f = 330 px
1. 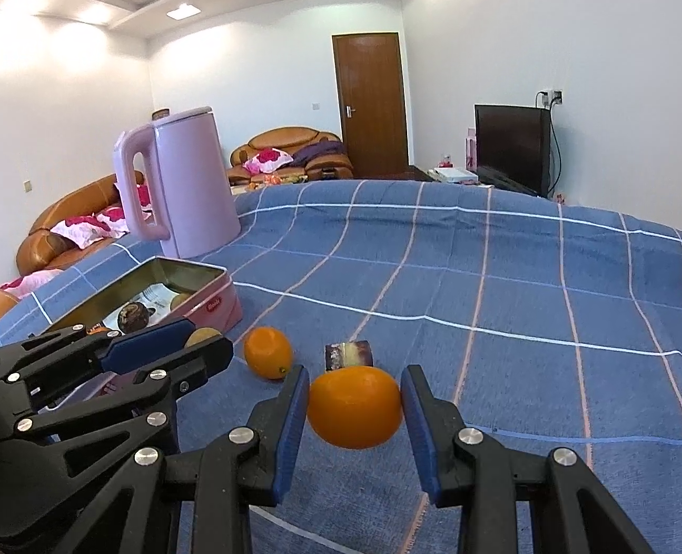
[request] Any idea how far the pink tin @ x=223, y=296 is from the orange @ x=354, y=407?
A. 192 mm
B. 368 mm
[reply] A
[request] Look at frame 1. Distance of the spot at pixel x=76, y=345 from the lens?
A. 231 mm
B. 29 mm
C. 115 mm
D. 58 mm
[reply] C
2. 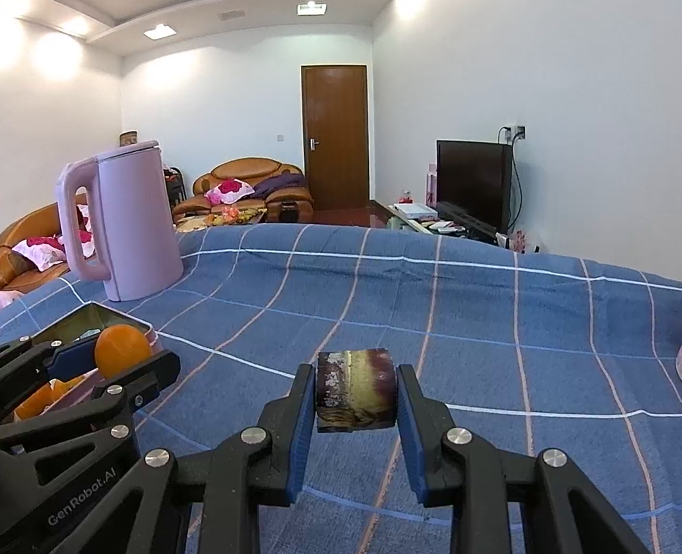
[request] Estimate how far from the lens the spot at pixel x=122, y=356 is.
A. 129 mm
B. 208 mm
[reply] A
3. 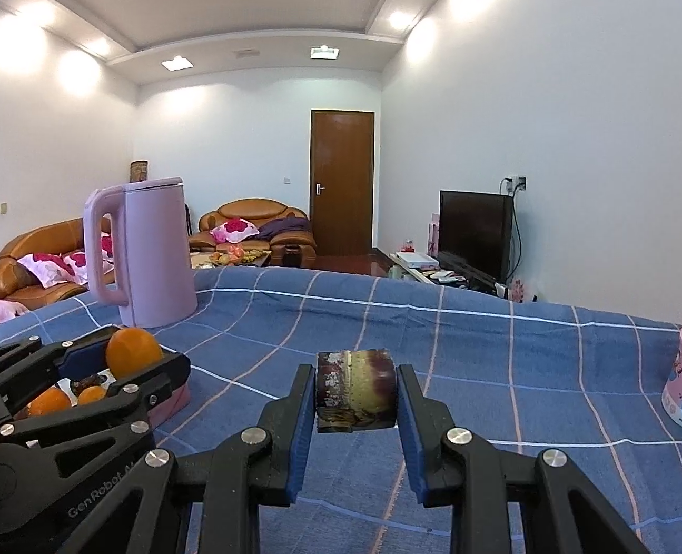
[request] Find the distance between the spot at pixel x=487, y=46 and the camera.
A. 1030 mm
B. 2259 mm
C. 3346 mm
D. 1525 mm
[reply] D
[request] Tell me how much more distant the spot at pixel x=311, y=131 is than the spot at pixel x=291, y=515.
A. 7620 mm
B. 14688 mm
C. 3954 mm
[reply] C
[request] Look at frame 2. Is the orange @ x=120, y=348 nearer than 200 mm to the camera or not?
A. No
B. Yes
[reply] B
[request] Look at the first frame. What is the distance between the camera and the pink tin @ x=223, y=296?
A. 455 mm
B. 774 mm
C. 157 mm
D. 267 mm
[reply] D
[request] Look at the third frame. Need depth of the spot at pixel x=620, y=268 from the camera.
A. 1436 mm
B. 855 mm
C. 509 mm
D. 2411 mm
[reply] B
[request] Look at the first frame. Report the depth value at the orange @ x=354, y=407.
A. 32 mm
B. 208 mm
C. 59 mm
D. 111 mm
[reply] D
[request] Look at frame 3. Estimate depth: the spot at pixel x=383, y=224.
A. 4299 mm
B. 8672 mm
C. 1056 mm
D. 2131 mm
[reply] A
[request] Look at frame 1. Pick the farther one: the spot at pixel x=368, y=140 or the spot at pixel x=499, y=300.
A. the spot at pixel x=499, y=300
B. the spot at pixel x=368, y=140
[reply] B
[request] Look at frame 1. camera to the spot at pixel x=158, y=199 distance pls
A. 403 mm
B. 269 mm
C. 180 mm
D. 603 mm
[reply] A
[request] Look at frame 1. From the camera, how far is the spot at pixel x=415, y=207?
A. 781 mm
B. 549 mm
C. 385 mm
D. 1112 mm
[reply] C
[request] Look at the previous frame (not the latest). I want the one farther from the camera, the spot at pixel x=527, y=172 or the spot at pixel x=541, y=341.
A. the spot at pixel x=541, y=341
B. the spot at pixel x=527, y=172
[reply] B
